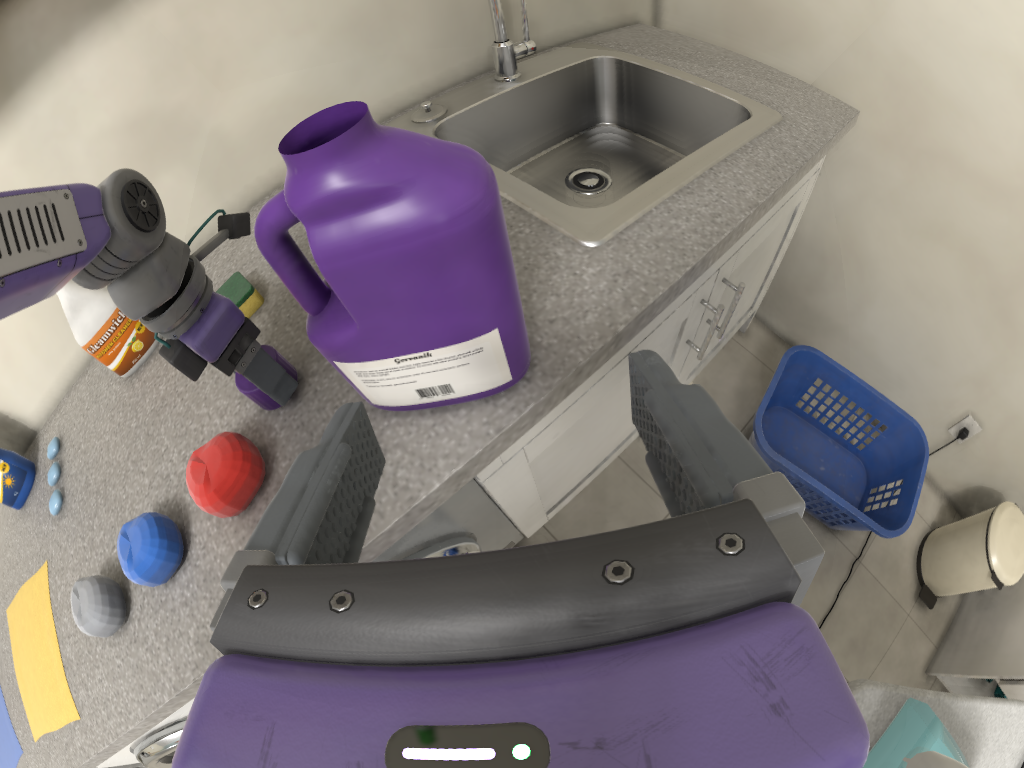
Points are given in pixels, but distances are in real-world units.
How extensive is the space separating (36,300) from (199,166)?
1.715 feet

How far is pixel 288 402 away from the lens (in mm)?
409

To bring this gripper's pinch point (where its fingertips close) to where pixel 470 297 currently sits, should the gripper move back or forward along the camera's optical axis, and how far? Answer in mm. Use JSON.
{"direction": "forward", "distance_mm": 107}

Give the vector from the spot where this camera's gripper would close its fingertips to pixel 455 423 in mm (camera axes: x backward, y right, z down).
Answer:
(-220, -45, 25)

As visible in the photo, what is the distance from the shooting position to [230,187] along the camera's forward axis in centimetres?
56.5

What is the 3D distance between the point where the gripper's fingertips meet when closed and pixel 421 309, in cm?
12.9

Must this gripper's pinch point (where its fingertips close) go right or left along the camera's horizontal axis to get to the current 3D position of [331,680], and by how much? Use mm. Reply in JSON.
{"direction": "left", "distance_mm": 20}

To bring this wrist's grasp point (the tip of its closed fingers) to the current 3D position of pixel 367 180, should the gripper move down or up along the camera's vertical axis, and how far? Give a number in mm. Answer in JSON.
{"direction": "up", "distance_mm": 110}

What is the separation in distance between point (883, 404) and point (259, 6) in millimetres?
1675

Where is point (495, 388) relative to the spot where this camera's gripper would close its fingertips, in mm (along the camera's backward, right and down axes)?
(-212, -9, -6)

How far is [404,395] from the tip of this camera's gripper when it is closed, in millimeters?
214

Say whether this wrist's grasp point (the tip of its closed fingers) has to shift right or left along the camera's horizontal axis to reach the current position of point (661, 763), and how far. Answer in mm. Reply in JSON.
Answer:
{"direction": "right", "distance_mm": 20}

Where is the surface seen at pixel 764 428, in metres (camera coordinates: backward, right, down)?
(-1.215, 0.810, 0.143)

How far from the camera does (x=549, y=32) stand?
73.5cm

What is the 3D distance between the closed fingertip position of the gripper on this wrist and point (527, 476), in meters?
0.515

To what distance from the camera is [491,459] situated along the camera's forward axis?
0.387m

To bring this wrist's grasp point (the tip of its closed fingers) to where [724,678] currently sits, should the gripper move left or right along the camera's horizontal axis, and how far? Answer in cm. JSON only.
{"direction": "right", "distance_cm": 2.9}

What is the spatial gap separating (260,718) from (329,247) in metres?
0.214

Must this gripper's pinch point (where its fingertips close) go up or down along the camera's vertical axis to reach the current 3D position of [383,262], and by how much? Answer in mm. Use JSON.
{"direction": "up", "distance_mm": 75}

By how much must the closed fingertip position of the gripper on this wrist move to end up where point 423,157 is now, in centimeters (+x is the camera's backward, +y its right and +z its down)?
(-4.7, -4.2, -12.8)
